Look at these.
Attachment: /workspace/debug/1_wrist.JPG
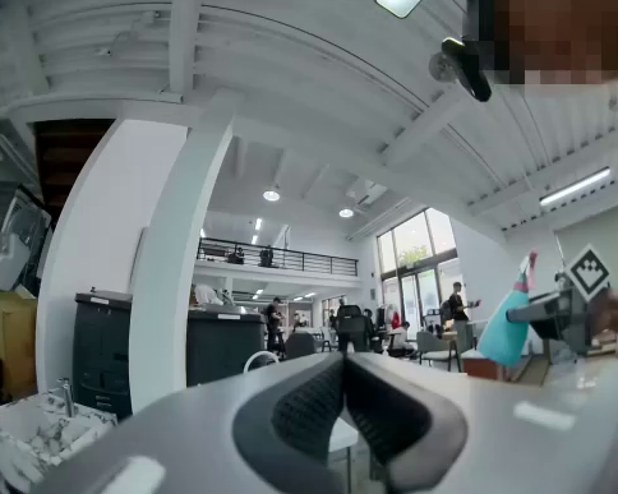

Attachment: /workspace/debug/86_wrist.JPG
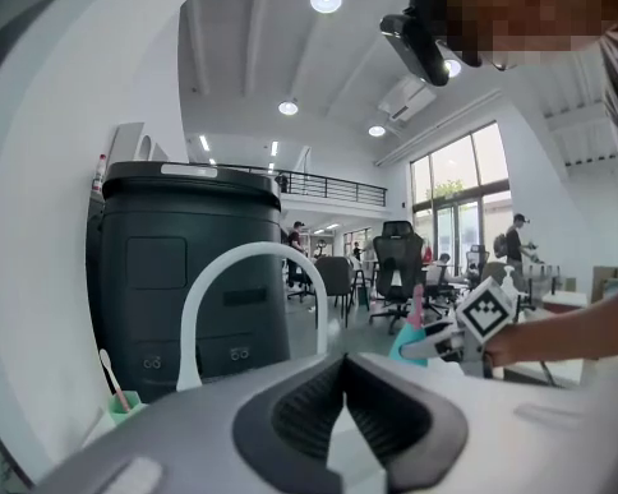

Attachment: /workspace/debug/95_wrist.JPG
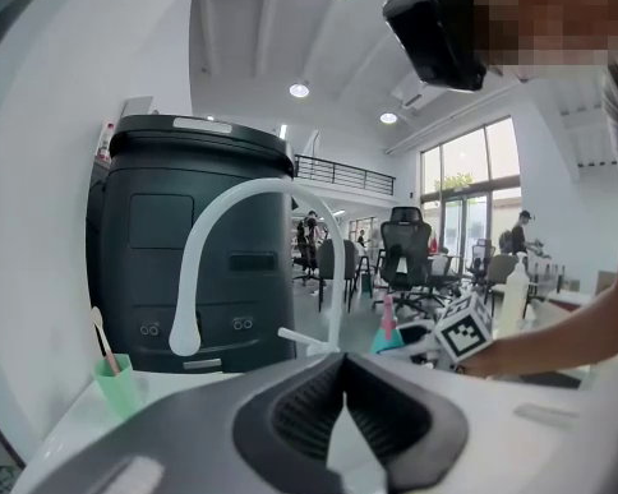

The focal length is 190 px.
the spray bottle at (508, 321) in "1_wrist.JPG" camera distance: 0.7 feet
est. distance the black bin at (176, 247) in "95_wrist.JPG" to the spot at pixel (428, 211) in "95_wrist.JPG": 22.4 feet
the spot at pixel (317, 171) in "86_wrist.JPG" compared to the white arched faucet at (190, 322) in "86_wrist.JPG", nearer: the white arched faucet at (190, 322) in "86_wrist.JPG"
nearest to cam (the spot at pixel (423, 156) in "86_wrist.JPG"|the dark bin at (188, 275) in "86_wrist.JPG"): the dark bin at (188, 275) in "86_wrist.JPG"
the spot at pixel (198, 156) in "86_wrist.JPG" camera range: 22.6 feet
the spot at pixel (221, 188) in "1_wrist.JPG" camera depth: 22.8 feet
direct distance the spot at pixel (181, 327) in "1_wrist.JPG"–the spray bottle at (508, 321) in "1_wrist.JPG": 4.0 feet
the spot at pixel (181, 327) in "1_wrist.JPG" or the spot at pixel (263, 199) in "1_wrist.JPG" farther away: the spot at pixel (263, 199) in "1_wrist.JPG"
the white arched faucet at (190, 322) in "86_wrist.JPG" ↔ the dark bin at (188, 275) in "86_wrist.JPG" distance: 1.0 feet
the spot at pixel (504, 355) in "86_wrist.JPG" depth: 0.6 feet
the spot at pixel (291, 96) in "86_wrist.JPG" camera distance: 16.8 feet
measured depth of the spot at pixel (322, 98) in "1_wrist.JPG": 4.4 feet
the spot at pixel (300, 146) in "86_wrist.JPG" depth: 22.4 feet
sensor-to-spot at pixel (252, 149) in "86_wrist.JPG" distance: 22.9 feet
